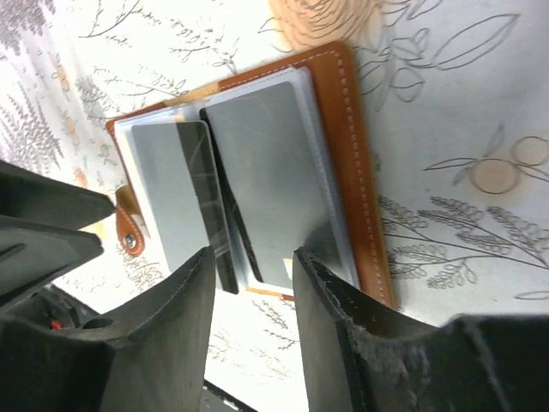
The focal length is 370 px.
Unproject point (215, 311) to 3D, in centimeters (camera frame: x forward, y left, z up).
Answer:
(23.1, 3.7, -6.6)

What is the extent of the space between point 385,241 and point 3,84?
0.347m

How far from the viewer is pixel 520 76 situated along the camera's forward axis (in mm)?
95

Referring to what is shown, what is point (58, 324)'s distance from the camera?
481 millimetres

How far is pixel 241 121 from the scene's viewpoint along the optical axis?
0.482 ft

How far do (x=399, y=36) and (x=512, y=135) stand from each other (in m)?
0.041

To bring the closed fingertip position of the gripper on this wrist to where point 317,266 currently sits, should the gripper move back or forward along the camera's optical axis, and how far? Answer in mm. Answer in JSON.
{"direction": "back", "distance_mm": 31}

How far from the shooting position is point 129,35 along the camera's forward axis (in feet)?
0.592

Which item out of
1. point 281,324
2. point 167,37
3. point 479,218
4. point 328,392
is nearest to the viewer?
point 328,392

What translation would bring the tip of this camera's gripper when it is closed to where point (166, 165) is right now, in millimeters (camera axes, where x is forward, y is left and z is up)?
(31, 45, 40)

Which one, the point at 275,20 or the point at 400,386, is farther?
the point at 275,20

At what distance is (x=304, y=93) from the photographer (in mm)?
127

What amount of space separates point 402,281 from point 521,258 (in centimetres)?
3.9

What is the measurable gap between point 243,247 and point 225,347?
10.0cm

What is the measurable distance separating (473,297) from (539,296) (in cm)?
1.8

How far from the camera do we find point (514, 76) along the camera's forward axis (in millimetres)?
96

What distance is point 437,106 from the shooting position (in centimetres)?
10.9

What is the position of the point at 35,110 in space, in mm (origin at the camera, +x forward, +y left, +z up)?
(284, 190, 76)

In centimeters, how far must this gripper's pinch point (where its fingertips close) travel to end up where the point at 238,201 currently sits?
2.8

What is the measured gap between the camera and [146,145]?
18.5cm

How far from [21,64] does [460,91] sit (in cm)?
30.4

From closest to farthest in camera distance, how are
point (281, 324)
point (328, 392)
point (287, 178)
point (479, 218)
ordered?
point (328, 392) → point (479, 218) → point (287, 178) → point (281, 324)

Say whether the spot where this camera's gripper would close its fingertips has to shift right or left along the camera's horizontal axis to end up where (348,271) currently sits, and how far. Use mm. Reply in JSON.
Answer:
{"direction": "right", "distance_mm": 37}

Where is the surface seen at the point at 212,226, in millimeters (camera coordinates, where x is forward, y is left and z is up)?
(176, 30, -10)

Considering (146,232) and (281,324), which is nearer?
(281,324)

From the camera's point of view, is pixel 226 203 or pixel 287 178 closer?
pixel 287 178

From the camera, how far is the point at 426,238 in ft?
0.415
